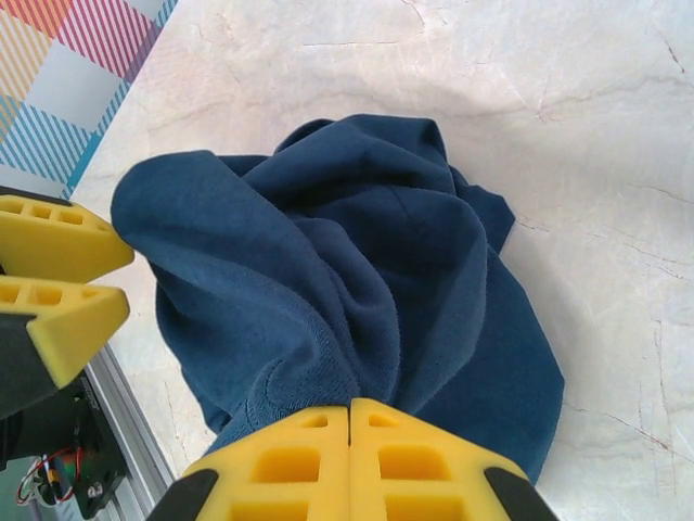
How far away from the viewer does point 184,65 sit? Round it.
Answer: Around 48cm.
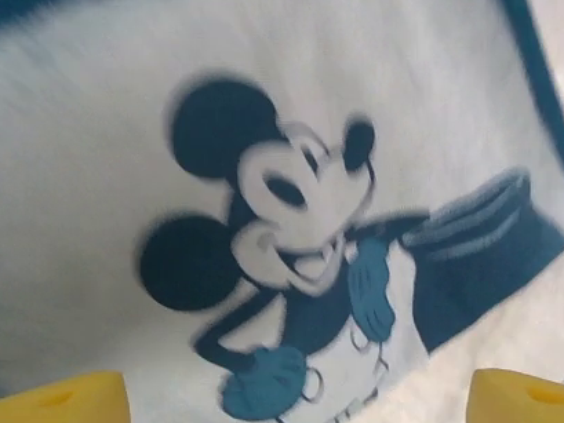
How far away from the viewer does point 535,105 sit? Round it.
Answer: Around 21cm.
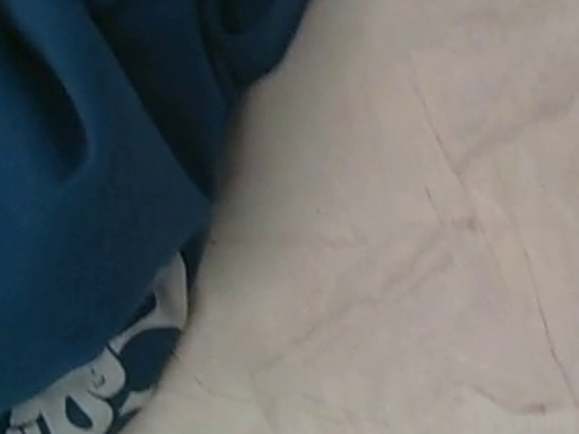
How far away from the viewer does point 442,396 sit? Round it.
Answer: Around 22cm.
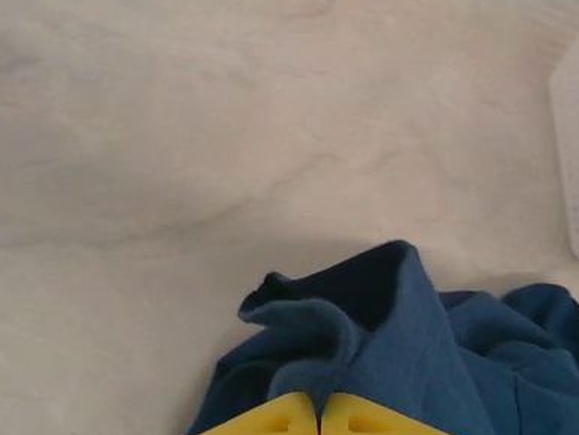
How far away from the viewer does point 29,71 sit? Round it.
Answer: Around 35cm.
